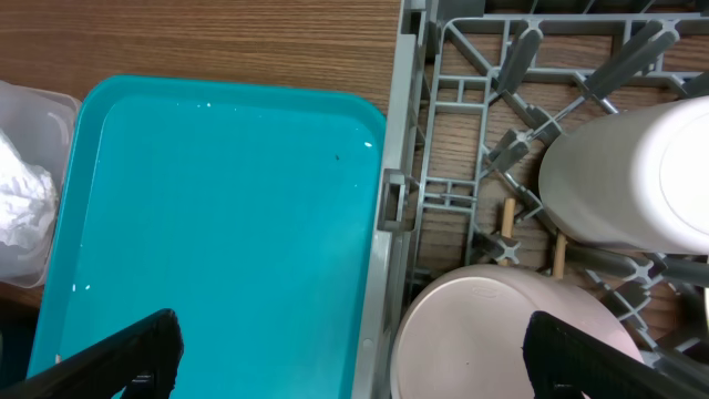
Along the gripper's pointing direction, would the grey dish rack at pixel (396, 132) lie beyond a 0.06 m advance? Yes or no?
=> Yes
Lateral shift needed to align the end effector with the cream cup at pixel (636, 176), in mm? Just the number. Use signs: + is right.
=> 107
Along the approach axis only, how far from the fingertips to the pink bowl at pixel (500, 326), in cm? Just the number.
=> 5.2
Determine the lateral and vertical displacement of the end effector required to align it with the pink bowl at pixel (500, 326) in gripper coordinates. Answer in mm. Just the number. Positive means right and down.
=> (67, 49)
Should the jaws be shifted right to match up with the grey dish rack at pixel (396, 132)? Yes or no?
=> Yes
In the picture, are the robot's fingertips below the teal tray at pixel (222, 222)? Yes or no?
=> Yes
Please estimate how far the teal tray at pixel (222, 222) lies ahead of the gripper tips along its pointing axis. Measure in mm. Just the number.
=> 195
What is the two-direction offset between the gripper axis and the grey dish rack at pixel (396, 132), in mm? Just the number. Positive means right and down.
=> (21, -28)
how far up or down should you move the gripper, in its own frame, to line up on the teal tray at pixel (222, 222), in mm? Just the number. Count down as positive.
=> 74
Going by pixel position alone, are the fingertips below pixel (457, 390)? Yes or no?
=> No
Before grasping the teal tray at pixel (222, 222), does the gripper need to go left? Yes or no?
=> Yes
